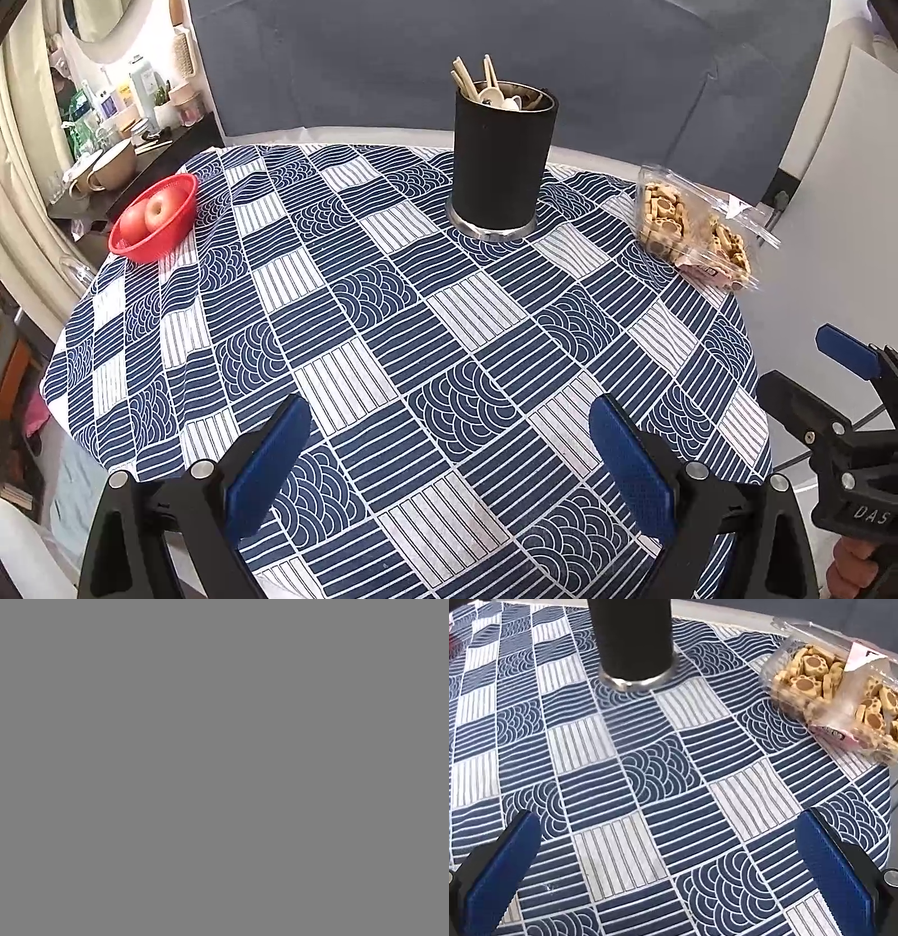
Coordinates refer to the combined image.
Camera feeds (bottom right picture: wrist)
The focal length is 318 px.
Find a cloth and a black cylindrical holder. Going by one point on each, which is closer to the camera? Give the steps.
Cloth: pixel (639, 793), depth ≈ 31.8 cm
Black cylindrical holder: pixel (632, 623), depth ≈ 35.8 cm
Compare the depths: 31.8 < 35.8
Closer: cloth
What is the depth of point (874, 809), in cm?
27.4
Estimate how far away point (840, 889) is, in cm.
7.2
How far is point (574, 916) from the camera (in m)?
0.235
